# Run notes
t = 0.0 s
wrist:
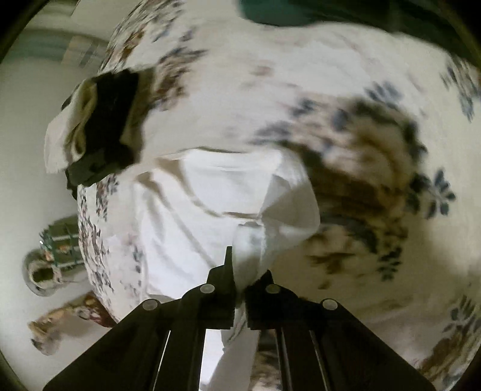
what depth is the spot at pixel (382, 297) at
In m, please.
0.163 metres
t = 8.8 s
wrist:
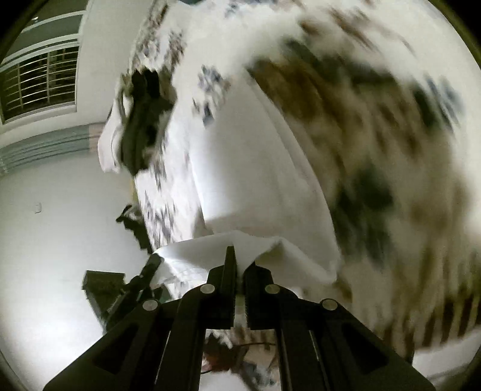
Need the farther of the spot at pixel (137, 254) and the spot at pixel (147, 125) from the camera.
the spot at pixel (137, 254)
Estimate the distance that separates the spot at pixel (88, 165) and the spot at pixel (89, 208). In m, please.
0.580 metres
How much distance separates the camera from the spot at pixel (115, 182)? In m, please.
1.831 metres
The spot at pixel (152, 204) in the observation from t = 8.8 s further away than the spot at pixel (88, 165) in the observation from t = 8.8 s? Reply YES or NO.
NO
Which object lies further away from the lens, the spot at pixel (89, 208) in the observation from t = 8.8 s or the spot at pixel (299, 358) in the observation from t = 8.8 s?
the spot at pixel (89, 208) in the observation from t = 8.8 s
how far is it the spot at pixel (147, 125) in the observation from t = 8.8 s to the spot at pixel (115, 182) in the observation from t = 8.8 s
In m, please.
1.821 metres
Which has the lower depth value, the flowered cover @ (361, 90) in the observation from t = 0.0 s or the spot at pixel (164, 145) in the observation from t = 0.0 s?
the flowered cover @ (361, 90) in the observation from t = 0.0 s
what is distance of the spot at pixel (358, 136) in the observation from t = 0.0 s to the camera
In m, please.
0.174 metres
